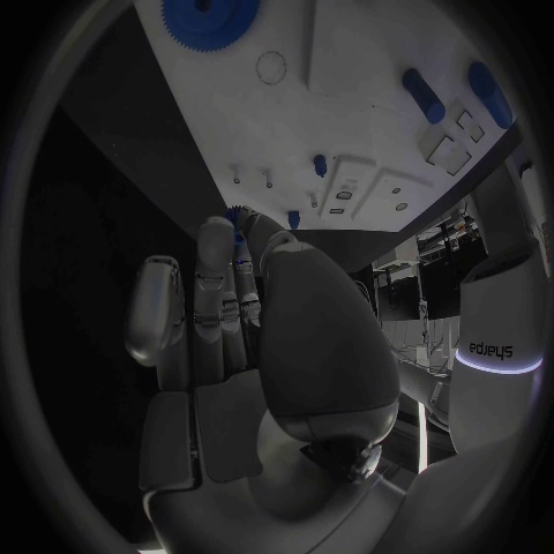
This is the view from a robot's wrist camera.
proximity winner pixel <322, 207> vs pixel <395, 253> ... pixel <322, 207>
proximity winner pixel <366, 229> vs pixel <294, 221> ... pixel <294, 221>
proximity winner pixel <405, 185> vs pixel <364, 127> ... pixel <364, 127>
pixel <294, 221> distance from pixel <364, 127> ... 15.9 cm
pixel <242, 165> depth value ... 16.8 cm
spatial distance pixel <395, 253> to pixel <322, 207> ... 137.9 cm
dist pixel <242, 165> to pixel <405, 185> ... 23.2 cm
